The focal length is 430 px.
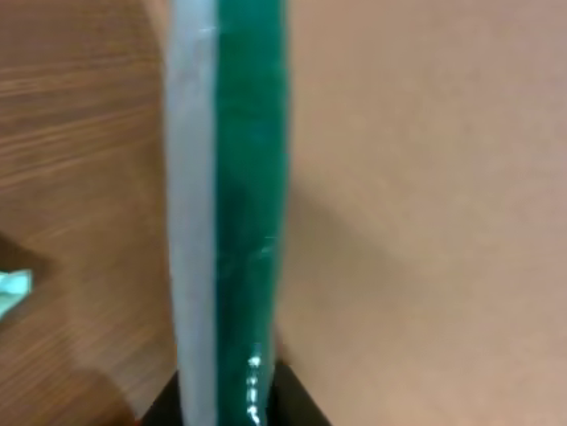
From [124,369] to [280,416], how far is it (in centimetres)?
17.4

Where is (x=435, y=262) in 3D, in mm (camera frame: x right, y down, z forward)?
(74, 24, 218)

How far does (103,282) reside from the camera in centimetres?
21.1

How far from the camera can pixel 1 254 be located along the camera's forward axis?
174 mm

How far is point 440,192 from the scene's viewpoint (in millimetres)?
206

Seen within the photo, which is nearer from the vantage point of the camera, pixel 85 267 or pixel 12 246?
pixel 12 246

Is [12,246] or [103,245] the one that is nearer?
[12,246]

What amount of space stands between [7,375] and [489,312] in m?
0.221

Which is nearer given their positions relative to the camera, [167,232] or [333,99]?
[333,99]

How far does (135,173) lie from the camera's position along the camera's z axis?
0.235 meters

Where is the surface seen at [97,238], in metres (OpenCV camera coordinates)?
(-0.096, 0.013, 0.212)

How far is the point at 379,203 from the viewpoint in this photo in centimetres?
22.3

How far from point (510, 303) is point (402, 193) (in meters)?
0.069

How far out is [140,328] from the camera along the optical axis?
0.225 metres

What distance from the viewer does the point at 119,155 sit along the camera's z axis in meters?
0.228

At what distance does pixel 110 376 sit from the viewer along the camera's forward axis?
20.7cm

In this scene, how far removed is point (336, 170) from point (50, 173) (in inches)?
5.64
